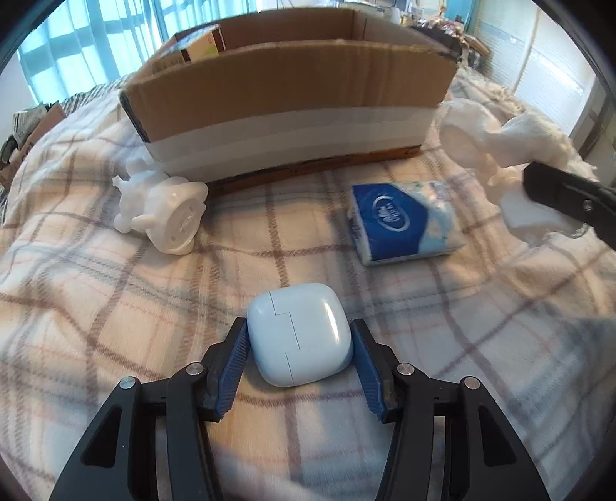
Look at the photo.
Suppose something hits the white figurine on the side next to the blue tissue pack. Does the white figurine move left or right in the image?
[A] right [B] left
[B]
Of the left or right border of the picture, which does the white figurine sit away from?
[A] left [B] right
[B]
